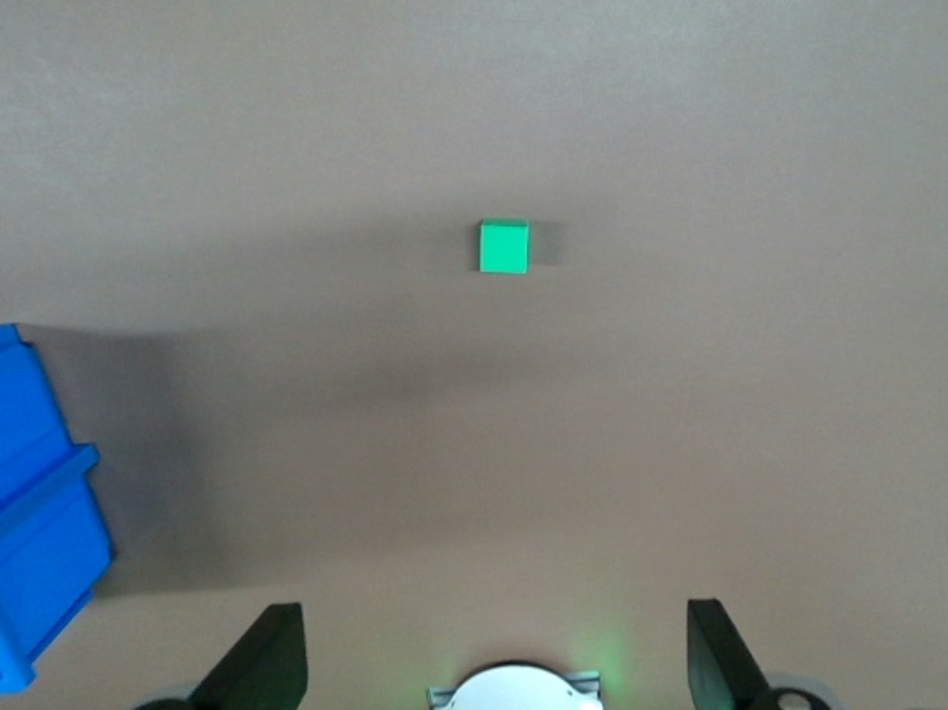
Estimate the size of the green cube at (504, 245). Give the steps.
Real size ≈ 3.8 cm
Endpoints: (504, 220), (504, 272)
Size in pixels = 272 - 220 = 52 px
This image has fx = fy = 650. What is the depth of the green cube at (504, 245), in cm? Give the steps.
Distance from the camera = focal length * real size / size in pixels = 650 * 3.8 / 52 = 47.5 cm
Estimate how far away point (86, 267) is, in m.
0.52
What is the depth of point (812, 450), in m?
0.58
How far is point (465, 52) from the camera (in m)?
0.46
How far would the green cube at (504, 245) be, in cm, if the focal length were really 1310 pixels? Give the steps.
Distance from the camera = focal length * real size / size in pixels = 1310 * 3.8 / 52 = 95.7 cm
